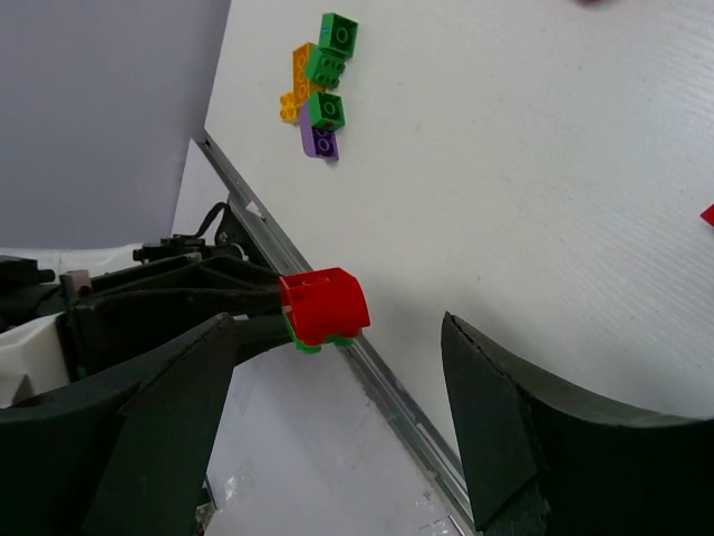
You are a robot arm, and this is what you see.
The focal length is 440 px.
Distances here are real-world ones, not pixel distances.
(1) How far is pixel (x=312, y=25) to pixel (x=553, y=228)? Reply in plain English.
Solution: Taking depth into account, pixel (x=312, y=25) and pixel (x=553, y=228) are 37.0 cm apart.
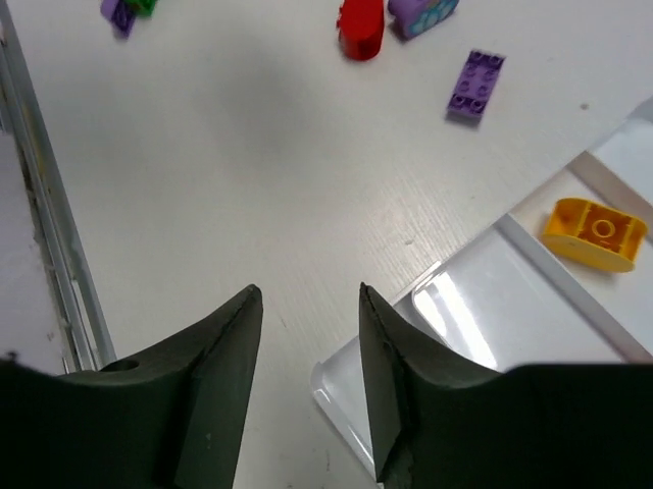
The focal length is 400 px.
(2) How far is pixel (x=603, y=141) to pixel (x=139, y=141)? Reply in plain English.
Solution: Taking depth into account, pixel (x=603, y=141) and pixel (x=139, y=141) are 44.4 cm apart.
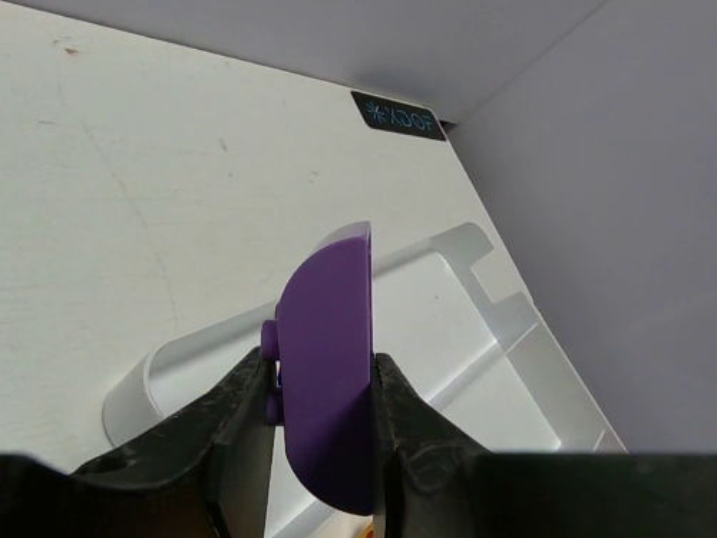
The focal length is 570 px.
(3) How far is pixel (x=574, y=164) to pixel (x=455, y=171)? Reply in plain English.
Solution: Taking depth into account, pixel (x=574, y=164) and pixel (x=455, y=171) are 10.7 cm apart.
